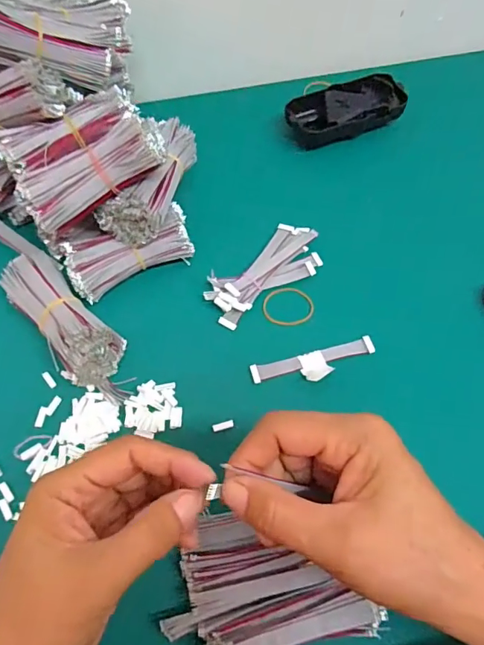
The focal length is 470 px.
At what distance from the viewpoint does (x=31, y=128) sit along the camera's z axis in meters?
0.326

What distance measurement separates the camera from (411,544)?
0.182 metres

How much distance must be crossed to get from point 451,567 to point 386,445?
50 millimetres

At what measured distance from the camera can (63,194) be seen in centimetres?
30.9

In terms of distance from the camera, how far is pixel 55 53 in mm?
322

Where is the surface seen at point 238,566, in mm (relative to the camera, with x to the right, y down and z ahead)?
(-2, 138, 267)

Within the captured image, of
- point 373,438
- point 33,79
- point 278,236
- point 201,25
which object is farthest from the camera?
point 201,25

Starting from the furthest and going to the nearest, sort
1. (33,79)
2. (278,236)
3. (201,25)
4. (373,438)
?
1. (201,25)
2. (278,236)
3. (33,79)
4. (373,438)

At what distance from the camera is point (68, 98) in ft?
1.112

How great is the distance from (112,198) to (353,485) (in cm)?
24.4

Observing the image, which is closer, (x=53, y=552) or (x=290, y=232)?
(x=53, y=552)

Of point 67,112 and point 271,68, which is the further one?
point 271,68

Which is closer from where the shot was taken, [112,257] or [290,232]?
[112,257]

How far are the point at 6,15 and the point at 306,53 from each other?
308 mm

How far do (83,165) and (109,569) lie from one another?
0.245 m

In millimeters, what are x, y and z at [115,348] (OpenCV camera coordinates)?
(-88, 18, 327)

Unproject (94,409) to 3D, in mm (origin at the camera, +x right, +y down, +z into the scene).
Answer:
(-100, 59, 321)

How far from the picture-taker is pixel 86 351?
0.312m

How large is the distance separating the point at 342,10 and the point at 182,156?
27.3cm

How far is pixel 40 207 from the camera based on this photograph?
1.010ft

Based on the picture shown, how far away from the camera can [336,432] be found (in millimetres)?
204

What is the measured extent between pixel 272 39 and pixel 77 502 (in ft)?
1.567

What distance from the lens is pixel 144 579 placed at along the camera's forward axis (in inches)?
10.58
